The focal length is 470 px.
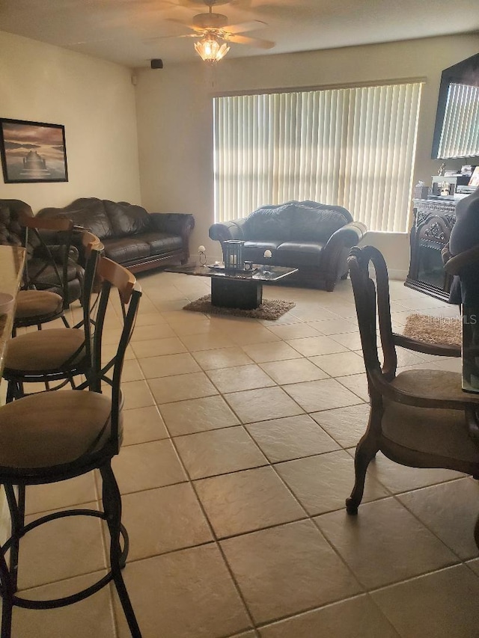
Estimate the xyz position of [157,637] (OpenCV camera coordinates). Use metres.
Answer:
(-0.24, 0.92, 1.36)

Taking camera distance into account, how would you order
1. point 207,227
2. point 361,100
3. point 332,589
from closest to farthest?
point 332,589, point 361,100, point 207,227

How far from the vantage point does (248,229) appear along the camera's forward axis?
6.47m

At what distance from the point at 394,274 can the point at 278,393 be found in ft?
13.2

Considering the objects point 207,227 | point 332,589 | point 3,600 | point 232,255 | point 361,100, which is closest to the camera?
point 3,600

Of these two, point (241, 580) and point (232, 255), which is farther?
point (232, 255)

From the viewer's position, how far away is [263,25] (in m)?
4.88

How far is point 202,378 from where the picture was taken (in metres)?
3.12

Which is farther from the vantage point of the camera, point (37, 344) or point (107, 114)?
point (107, 114)

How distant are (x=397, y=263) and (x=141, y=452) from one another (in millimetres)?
4980

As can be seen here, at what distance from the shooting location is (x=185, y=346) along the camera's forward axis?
371cm

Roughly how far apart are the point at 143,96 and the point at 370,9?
12.4 feet

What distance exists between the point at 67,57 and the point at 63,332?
5215 mm

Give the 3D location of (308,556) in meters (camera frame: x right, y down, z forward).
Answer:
(0.24, 0.84, 1.66)

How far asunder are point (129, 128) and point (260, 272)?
3853 millimetres

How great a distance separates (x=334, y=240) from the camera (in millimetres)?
5367

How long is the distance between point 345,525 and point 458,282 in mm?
1896

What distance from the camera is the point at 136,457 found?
223cm

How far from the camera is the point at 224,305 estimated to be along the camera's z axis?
4742 mm

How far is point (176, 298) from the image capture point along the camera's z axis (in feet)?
17.0

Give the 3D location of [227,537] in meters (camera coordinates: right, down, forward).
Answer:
(-0.04, 0.81, 1.75)

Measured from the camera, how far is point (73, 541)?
5.63 ft

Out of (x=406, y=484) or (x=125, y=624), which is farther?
(x=406, y=484)
